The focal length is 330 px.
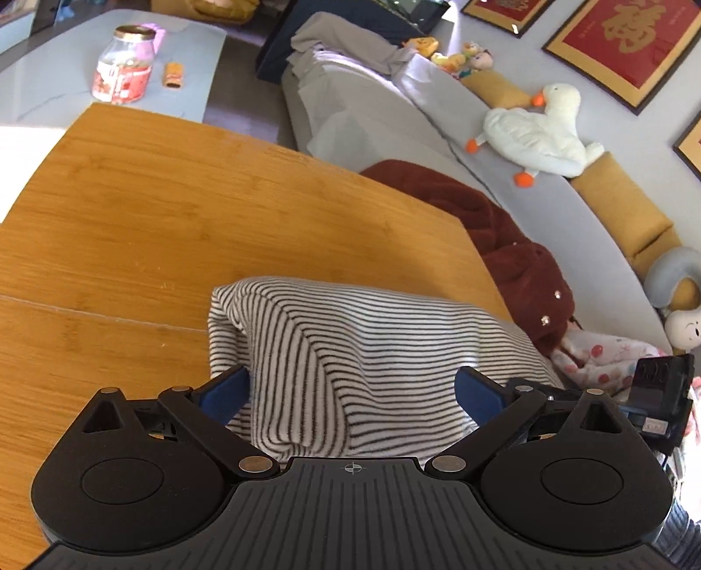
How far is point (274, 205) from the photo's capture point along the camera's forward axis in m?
0.294

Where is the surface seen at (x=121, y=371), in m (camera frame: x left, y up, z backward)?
(0.124, -0.043, -0.142)

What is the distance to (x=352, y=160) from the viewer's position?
91.2 cm

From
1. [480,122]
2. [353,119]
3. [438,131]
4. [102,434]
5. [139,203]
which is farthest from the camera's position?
[438,131]

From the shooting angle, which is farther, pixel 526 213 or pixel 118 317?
pixel 526 213

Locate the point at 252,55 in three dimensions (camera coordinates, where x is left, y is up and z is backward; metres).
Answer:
(0.821, 1.939, -2.113)

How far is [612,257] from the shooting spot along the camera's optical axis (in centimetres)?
82.0

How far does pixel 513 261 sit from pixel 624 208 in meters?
0.753

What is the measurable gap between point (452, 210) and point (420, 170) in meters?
0.150

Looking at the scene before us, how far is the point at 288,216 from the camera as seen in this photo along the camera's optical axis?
29.6 centimetres

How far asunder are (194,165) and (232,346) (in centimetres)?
21.0

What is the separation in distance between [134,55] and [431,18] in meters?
2.325

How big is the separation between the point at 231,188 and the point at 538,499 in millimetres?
303

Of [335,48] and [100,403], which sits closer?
[100,403]

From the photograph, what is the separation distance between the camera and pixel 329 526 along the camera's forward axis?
4.5cm

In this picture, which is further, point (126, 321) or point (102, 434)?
point (126, 321)

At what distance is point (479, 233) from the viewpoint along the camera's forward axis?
0.626m

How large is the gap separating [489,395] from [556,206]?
115.4cm

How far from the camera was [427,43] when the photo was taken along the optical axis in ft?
5.712

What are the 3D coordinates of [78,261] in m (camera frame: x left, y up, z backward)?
(0.175, 0.019, -0.155)

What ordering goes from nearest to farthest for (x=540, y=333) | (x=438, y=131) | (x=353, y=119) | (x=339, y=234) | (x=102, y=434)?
(x=102, y=434) → (x=339, y=234) → (x=540, y=333) → (x=353, y=119) → (x=438, y=131)

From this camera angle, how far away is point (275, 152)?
0.353 m

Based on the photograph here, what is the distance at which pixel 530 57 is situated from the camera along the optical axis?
1.236 meters
